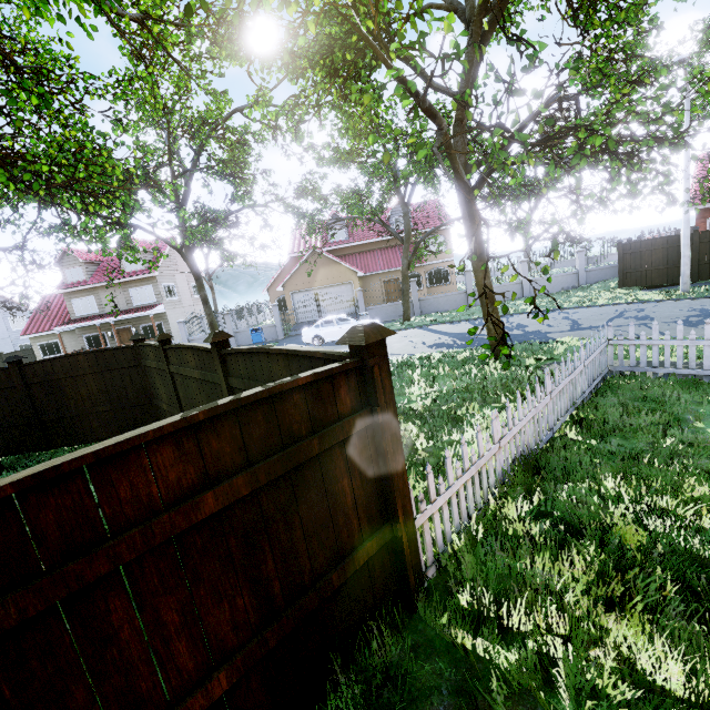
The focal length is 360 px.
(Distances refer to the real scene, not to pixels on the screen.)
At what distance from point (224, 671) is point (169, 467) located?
1249mm

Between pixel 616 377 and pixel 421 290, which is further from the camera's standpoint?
pixel 421 290

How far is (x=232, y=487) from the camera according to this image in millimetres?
2002

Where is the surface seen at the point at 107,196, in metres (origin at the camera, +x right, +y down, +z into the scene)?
(-6.01, -3.83, 8.60)

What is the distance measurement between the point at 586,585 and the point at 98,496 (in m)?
3.43

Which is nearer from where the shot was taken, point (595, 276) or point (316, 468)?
point (316, 468)

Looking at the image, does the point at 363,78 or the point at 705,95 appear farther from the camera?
the point at 363,78

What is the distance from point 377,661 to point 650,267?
23.2 meters

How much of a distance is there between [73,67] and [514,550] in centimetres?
1531

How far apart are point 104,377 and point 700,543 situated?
11.1 metres

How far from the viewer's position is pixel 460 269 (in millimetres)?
5230

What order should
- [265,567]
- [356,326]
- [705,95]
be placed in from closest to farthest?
[265,567], [356,326], [705,95]

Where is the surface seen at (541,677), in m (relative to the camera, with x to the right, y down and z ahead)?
(1.31, 2.26, 2.49)

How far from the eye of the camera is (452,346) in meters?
14.0

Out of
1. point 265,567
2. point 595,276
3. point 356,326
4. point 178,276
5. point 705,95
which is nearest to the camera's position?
point 265,567

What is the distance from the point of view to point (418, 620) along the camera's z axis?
10.0 feet

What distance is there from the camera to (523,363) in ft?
32.2

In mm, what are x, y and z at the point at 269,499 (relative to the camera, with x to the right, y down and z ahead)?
(-533, 897, 2199)

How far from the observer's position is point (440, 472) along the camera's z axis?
5.19 meters

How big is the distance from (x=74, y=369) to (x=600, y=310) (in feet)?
63.8

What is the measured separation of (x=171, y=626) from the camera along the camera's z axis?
1.84m

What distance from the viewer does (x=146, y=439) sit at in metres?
1.70

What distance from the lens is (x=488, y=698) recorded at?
226 cm
